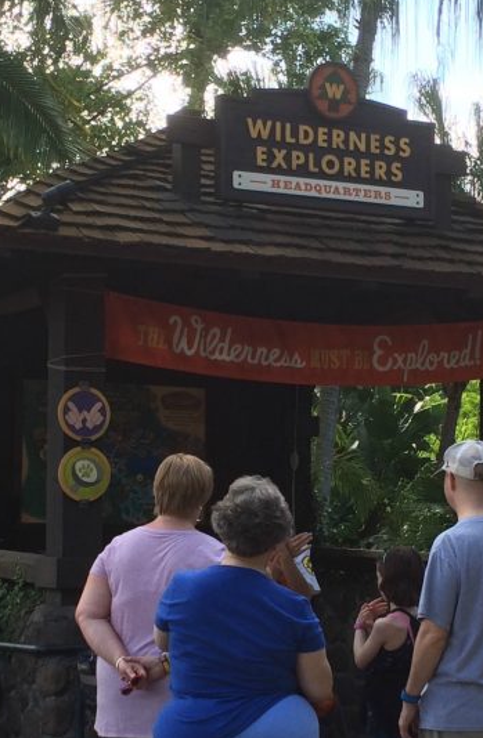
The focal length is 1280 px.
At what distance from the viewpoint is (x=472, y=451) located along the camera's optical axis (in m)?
4.57

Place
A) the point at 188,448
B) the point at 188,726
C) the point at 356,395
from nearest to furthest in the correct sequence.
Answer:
1. the point at 188,726
2. the point at 188,448
3. the point at 356,395

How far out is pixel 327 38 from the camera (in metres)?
24.7

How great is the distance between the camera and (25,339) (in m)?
10.2

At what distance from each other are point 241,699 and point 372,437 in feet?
45.4

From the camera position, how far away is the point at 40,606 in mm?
7325

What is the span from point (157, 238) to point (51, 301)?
76cm

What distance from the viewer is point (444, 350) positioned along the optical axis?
894cm

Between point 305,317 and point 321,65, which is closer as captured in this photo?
point 321,65

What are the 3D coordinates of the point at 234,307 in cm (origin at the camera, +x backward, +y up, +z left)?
(-993, 47, 5)

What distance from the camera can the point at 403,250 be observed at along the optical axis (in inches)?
328

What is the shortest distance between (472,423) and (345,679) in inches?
503

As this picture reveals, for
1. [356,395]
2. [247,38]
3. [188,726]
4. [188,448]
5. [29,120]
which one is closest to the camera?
[188,726]

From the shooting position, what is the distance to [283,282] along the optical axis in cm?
944

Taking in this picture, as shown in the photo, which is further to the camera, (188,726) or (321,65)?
(321,65)

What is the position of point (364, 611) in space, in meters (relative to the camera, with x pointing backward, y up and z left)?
(-5.83, -1.12, -0.57)

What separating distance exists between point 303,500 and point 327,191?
3186 millimetres

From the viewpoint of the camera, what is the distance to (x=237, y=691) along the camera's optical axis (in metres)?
4.03

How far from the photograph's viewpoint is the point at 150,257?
7.30 metres

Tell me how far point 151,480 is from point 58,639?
2.90 metres

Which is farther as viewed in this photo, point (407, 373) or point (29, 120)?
point (29, 120)

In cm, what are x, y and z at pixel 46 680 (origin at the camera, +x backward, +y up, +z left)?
(-703, -172, 108)

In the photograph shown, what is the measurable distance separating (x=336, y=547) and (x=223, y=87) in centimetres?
1611
